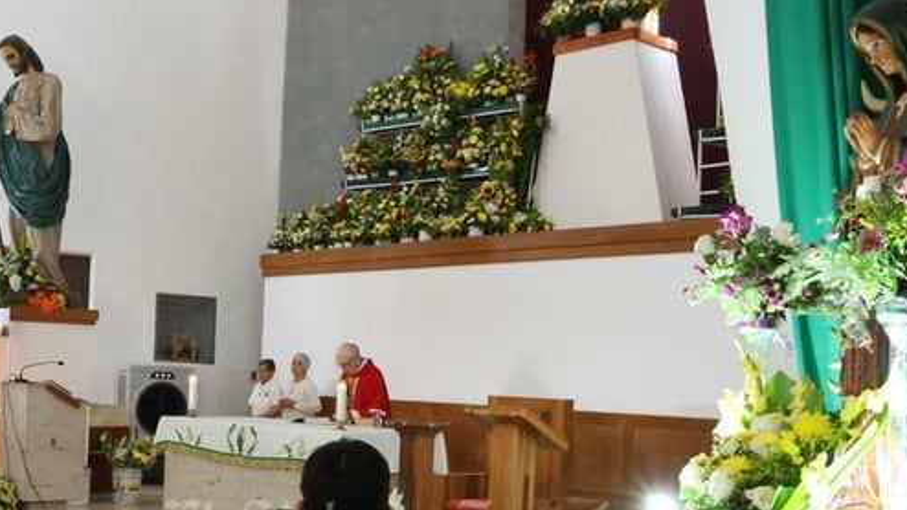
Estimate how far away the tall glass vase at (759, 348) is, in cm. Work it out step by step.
Opposite edges: (765, 324), (766, 374)
Physical size ≈ 18.4 cm
Size in pixels = √((766 - 765)² + (374 - 324)²) = 50 px
Focal length ≈ 1230 px
Depth = focal length · physical size / size in pixels = 1230 · 18.4 / 50 = 452.6 cm
